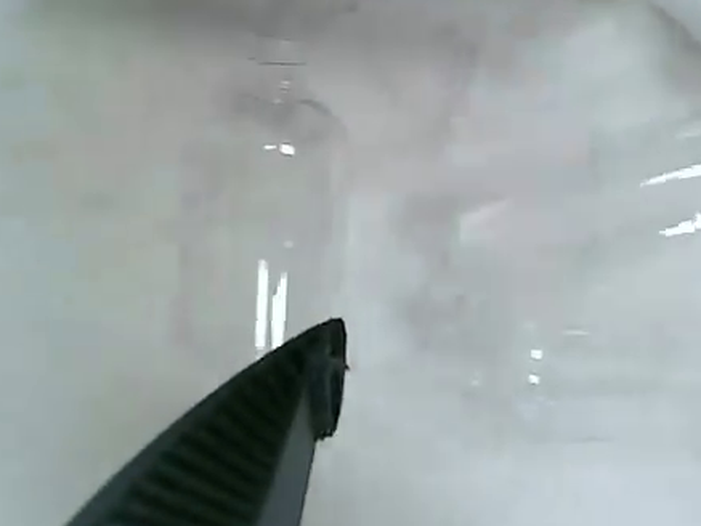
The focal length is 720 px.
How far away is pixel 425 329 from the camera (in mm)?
231

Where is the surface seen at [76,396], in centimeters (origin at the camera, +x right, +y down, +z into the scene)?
(-9.6, 4.7, 26.1)

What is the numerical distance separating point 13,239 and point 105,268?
35 millimetres

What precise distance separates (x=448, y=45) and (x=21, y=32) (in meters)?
0.14

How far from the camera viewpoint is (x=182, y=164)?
24.1 cm

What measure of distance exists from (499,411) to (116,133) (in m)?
0.15

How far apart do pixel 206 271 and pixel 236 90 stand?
0.06m

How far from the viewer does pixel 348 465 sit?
243 millimetres

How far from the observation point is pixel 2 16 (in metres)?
0.25

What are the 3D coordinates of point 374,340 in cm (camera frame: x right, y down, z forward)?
(0.8, 2.5, 23.5)

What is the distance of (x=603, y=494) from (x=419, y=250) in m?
0.10

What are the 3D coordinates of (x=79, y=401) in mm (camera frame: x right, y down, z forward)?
(-95, 49, 261)

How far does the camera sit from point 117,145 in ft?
0.81

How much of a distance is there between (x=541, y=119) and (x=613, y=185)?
0.03 metres

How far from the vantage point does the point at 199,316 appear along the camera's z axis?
0.810 feet

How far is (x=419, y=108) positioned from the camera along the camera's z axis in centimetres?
22.2

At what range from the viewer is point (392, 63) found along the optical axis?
0.727ft

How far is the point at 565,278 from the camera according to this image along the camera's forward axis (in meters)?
0.22
